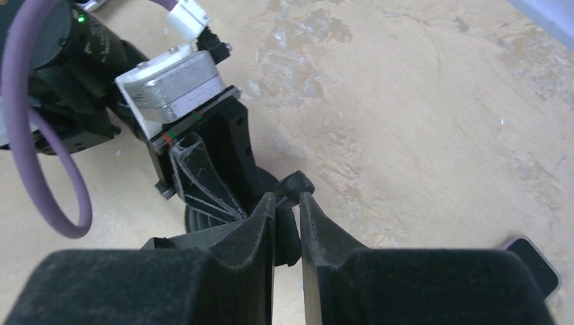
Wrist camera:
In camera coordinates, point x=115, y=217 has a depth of 0.326 m.
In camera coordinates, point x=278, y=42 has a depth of 0.362 m.
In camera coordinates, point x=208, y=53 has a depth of 0.156 m.
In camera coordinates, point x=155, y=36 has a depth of 0.352 m.
